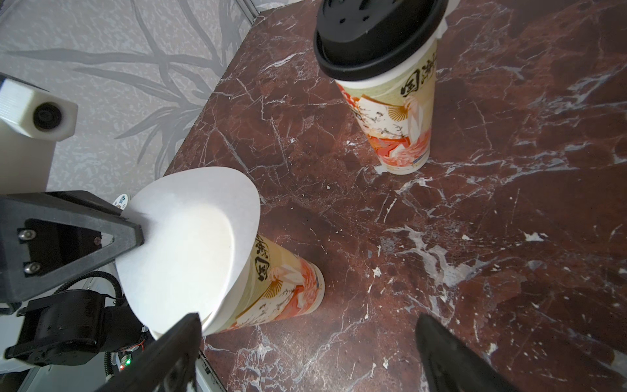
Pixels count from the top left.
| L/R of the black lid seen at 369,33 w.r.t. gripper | Right. |
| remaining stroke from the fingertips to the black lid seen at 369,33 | 9cm. |
